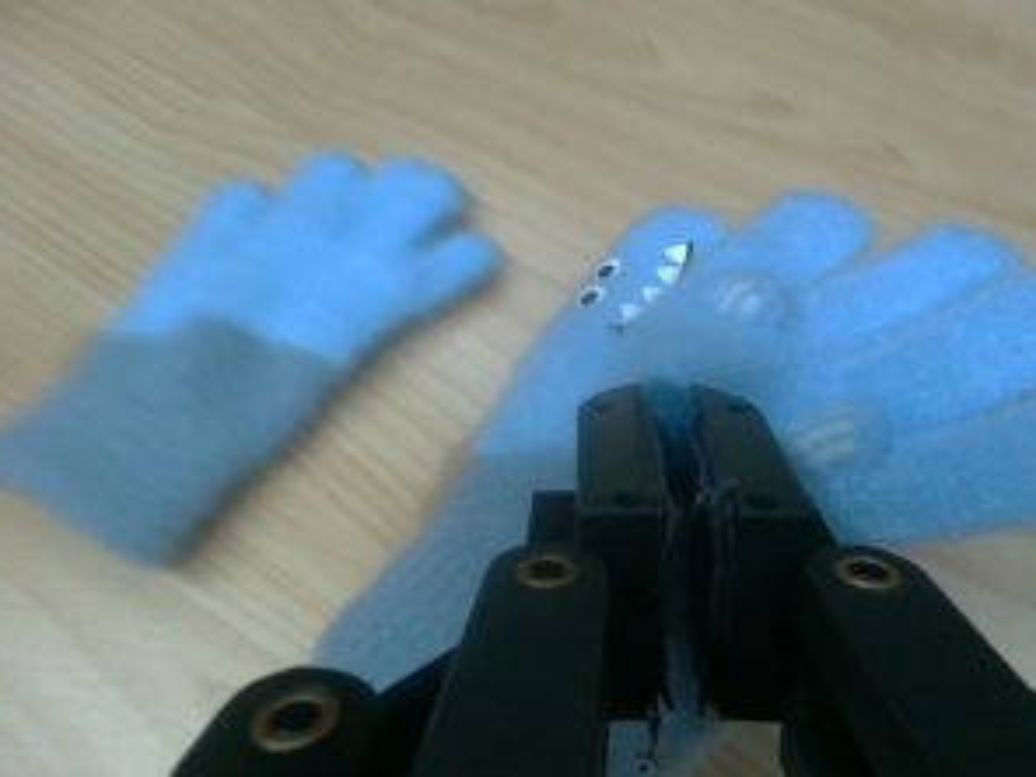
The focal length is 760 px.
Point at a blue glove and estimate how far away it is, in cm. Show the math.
Position in the image: (302, 271)
Edge pixels: (47, 504), (426, 166)
Size in the image = √((426 - 47)² + (504 - 166)²) = 508 px
Actual size ≈ 12.7 cm
Distance = focal length · actual size / size in the image = 760 · 12.7 / 508 = 19.0 cm
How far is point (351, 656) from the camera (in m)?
0.161
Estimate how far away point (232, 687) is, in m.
0.161
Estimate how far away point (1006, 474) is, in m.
0.177
